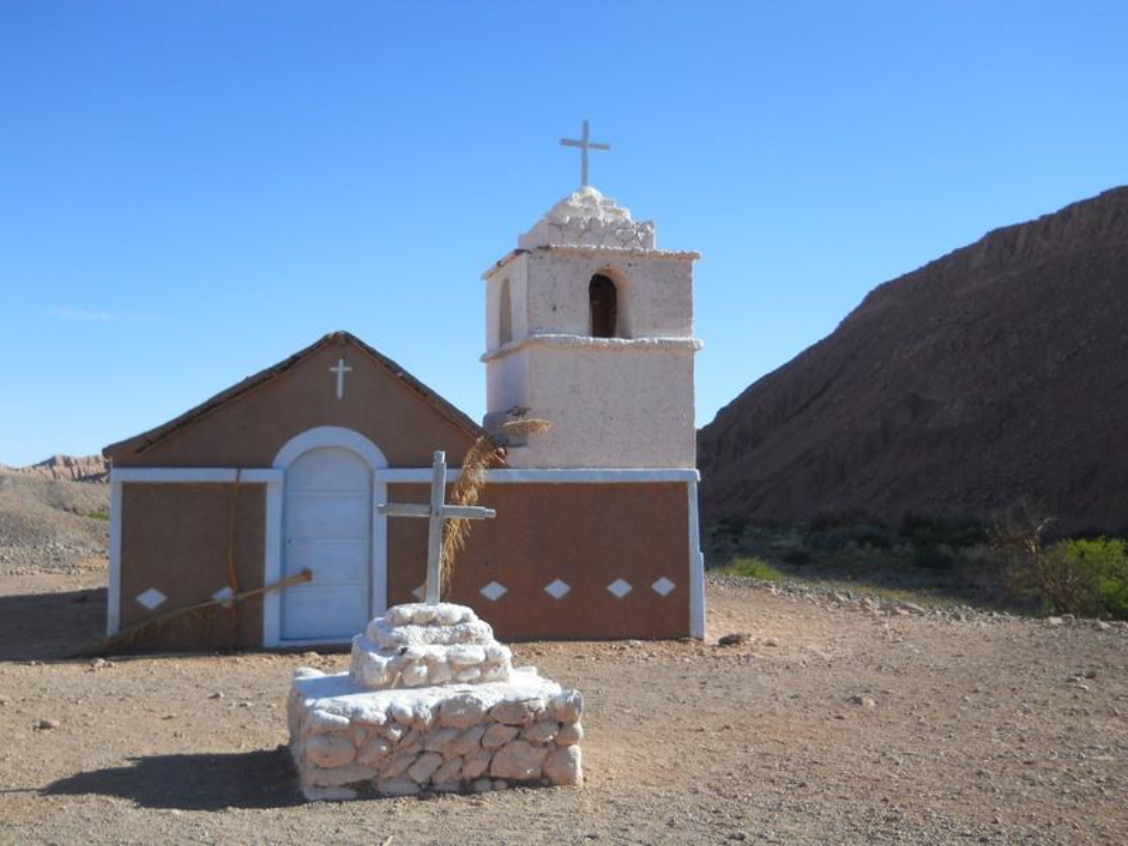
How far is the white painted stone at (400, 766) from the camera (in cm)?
746.1
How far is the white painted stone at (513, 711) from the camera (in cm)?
760.9
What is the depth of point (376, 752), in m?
7.398
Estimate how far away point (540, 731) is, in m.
7.668
